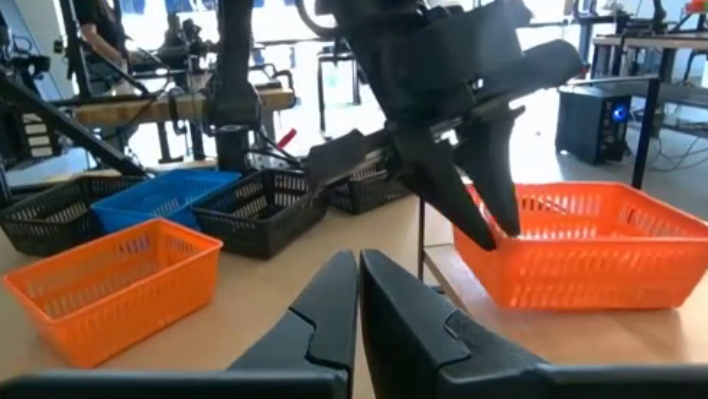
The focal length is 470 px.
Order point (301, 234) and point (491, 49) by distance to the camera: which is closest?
point (491, 49)

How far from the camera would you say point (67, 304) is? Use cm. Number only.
40.9

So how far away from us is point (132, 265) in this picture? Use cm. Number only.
45.6

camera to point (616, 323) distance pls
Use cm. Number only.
36.9

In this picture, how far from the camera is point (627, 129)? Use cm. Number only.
324.5

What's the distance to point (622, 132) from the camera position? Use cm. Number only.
321.9

